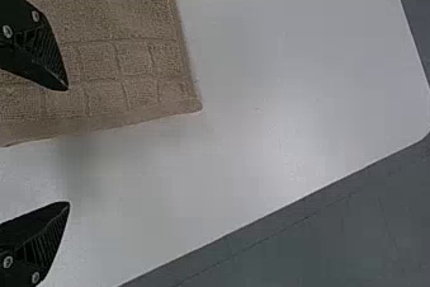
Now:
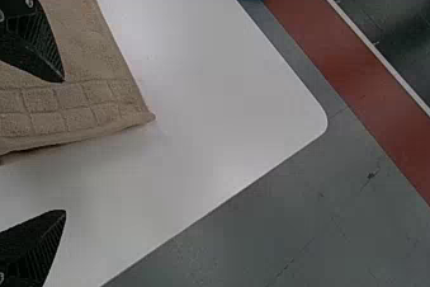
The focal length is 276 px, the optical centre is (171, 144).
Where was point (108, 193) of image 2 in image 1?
[129, 191]
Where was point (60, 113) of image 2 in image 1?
[81, 91]
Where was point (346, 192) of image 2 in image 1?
[404, 161]
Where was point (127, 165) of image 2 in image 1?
[157, 159]
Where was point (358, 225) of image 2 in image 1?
[402, 197]
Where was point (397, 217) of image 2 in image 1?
out of view
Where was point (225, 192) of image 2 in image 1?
[266, 205]
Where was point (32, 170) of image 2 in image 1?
[46, 153]
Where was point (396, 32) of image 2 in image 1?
out of view
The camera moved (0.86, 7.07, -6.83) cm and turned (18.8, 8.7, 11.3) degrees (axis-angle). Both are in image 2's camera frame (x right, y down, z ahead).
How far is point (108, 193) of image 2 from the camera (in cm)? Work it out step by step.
Match in image 1: (129, 191)
Lens distortion: small
Without the rotation = (129, 191) rotated by (-18.8, -8.7, -11.3) degrees = (98, 311)
Shift in y = 311 − 193 = 118 px
Pixels from centre = 311 − 144 = 167 px
Depth = (focal length × move down − pixels from centre × move ahead) ÷ shift = (276 × 7.07 − 167 × (-6.83)) ÷ 118 = (1951.32 − (-1140.61)) ÷ 118 = 3091.93 ÷ 118 = 26.2 cm
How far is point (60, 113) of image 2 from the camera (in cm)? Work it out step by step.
Match in image 1: (81, 91)
Lens distortion: small
Without the rotation = (81, 91) rotated by (-18.8, -8.7, -11.3) degrees = (31, 206)
Shift in y = 206 − 113 = 93 px
Pixels from centre = 206 − 144 = 62 px
Depth = (focal length × move down − pixels from centre × move ahead) ÷ shift = (276 × 7.07 − 62 × (-6.83)) ÷ 93 = (1951.32 − (-423.46)) ÷ 93 = 2374.78 ÷ 93 = 25.5 cm
